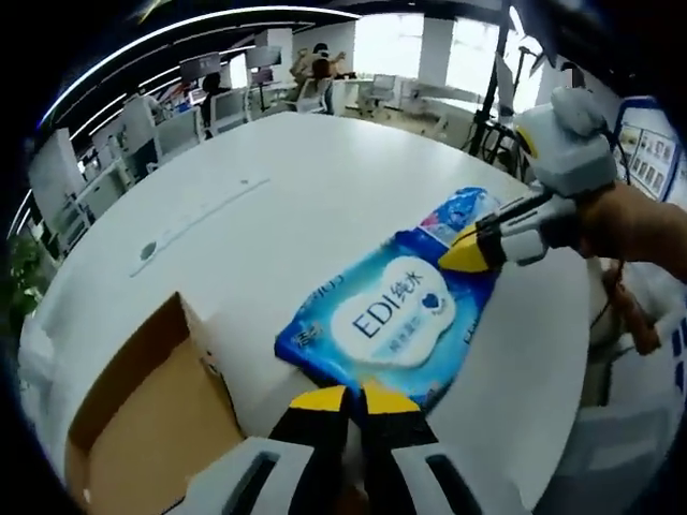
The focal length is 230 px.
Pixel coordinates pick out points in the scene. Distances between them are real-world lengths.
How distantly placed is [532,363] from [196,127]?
89.71 inches

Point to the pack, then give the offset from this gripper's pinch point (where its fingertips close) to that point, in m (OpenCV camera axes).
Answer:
[459,209], offset (0.118, -0.130, 0.099)

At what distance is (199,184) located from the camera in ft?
1.230

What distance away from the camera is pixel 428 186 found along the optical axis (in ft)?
1.148

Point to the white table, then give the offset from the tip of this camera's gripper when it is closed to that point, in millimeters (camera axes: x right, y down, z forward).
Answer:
(268, 193), offset (-137, -192, 204)

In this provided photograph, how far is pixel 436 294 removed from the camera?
179 mm

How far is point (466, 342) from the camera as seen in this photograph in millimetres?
161

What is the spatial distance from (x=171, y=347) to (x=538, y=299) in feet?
1.352

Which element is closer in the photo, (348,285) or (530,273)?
(348,285)

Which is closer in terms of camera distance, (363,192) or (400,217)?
(400,217)

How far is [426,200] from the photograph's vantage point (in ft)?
1.057

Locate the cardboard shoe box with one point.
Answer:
(150, 413)

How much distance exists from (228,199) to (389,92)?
416.8 cm

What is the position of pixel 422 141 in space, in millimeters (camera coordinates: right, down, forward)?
(179, -376, 505)

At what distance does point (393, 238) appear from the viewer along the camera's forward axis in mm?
214

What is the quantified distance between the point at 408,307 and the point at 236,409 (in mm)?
166

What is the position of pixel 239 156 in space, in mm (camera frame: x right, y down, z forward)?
(-286, -311, 447)

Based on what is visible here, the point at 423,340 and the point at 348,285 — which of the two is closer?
the point at 423,340

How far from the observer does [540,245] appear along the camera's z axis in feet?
0.380

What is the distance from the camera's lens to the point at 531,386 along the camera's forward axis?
156 mm
